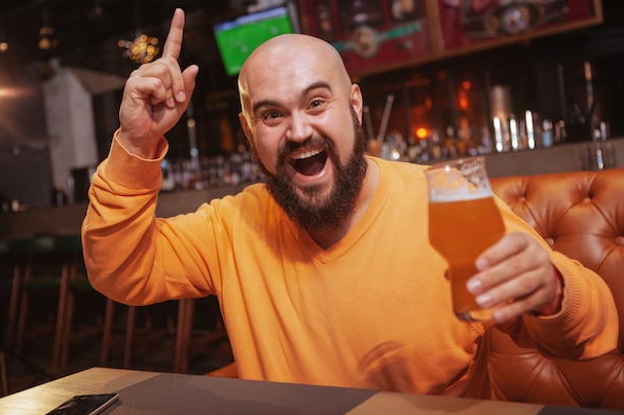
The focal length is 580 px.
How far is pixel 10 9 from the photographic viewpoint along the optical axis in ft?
21.6

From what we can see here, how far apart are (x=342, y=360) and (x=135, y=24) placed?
6655 mm

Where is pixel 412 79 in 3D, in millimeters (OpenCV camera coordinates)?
(1009, -1282, 5781)

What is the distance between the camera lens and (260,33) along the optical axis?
17.9ft

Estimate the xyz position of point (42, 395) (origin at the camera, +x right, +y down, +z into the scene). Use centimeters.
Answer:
(-48, 34, 103)

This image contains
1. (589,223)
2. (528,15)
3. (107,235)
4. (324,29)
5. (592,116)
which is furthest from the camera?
(324,29)

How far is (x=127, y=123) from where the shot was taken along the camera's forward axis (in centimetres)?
123

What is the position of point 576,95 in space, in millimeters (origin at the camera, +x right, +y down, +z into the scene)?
(2340, -997, 5117)

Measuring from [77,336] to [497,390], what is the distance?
371 centimetres

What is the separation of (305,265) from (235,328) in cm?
23

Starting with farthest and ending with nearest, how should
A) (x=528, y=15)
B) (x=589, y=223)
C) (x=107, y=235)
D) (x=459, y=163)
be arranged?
(x=528, y=15) > (x=589, y=223) > (x=107, y=235) > (x=459, y=163)

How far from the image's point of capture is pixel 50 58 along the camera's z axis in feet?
26.8

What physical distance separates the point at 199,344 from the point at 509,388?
2584 mm

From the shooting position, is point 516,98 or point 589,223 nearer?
point 589,223

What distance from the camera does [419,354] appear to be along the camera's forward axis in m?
1.21

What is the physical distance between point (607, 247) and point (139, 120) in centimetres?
121

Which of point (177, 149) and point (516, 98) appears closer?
point (516, 98)

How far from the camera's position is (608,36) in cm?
482

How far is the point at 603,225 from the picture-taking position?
1.52 meters

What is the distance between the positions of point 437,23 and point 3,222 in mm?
4546

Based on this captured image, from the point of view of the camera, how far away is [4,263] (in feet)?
17.8

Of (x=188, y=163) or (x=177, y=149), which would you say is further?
(x=177, y=149)

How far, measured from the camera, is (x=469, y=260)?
2.55ft
